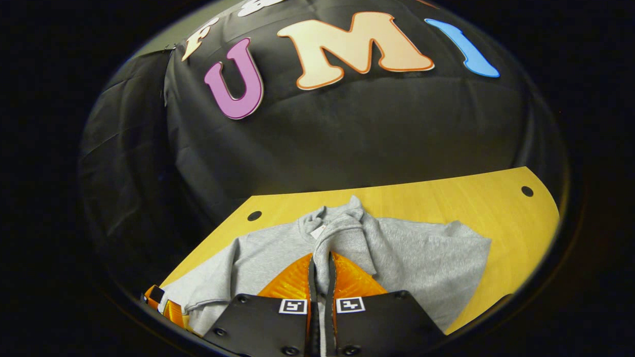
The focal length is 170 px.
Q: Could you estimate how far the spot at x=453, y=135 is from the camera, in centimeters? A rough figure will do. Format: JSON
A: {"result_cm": 32}
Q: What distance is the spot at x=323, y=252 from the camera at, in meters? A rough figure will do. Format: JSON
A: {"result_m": 0.12}
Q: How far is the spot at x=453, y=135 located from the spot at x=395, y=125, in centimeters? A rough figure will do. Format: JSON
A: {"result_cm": 18}
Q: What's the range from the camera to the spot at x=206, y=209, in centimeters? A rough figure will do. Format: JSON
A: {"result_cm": 76}
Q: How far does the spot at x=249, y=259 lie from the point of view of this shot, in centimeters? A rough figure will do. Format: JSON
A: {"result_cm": 31}
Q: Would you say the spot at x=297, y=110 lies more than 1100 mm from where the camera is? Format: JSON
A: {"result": false}
